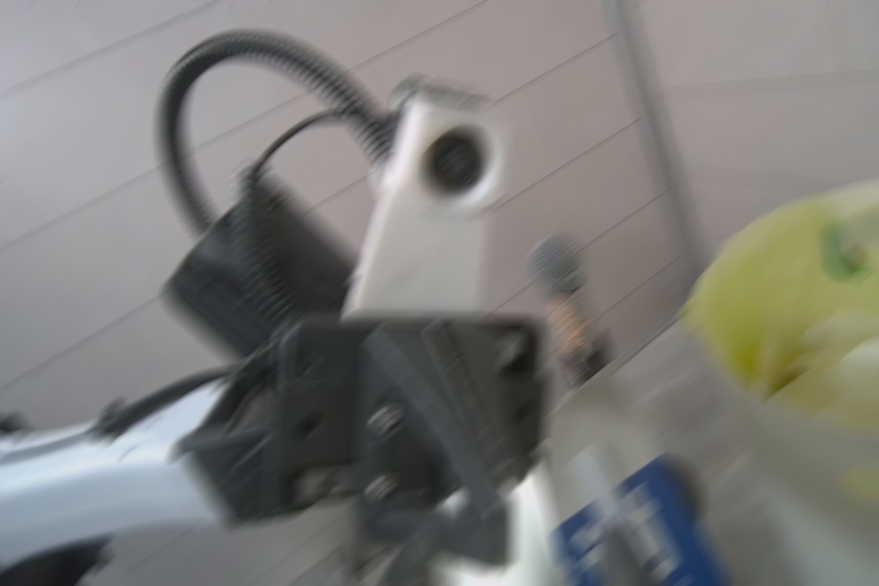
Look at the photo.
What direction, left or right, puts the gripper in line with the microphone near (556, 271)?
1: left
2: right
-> 2: right
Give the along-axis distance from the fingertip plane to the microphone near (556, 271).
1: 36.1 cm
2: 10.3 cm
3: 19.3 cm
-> 1: 36.1 cm
